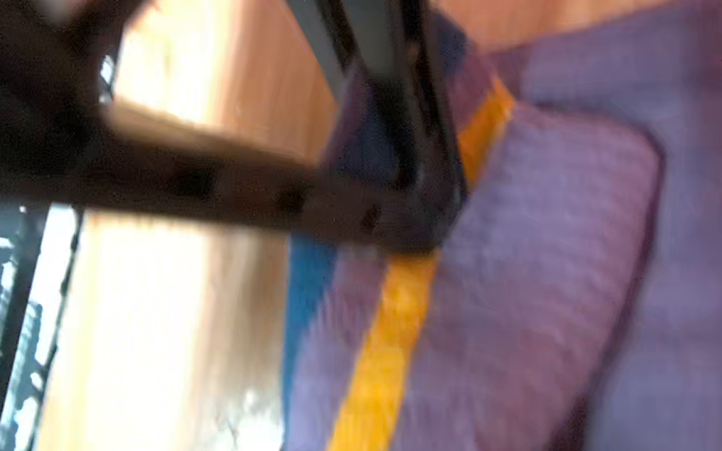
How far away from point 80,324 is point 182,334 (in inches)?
1.29

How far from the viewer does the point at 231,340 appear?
121mm

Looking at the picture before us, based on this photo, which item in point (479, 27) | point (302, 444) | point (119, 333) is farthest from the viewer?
point (119, 333)

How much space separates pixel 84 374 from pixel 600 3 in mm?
154

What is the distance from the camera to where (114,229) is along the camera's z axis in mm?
134

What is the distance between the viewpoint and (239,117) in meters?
0.126

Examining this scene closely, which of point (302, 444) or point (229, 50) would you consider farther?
point (229, 50)

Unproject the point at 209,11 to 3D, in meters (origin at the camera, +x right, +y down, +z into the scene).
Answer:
(-0.044, -0.058, 0.132)

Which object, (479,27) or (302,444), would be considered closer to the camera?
(302,444)

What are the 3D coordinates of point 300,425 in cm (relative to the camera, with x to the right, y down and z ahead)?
(-0.8, 2.6, 7.0)

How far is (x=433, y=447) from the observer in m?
0.065

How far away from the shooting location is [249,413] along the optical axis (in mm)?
117

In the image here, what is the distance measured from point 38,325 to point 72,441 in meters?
0.033

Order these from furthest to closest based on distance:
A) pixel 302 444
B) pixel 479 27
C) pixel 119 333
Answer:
pixel 119 333 > pixel 479 27 > pixel 302 444

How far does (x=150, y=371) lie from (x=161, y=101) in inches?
2.68

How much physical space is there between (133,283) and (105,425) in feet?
0.110

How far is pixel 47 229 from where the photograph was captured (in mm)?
145

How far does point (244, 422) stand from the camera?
11.8 cm

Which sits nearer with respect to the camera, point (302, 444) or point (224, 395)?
point (302, 444)

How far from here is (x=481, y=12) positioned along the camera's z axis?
0.110 metres

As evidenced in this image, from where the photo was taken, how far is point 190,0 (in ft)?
0.442

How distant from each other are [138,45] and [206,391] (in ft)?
0.308

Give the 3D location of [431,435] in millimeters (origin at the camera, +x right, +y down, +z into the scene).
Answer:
(9, 25, 65)
